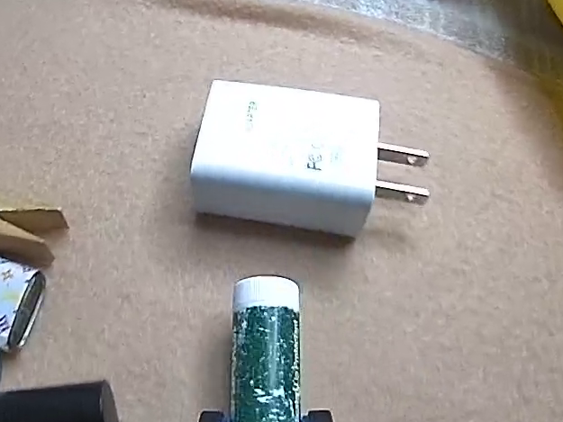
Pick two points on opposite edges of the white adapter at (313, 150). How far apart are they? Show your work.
True size ~ 3.7 cm
Edges: (302, 227), (323, 93)
Apparent size = sqrt((323 - 302)**2 + (227 - 93)**2) = 136 px
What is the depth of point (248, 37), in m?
0.183
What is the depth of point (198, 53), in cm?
17.9
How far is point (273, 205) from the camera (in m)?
0.143
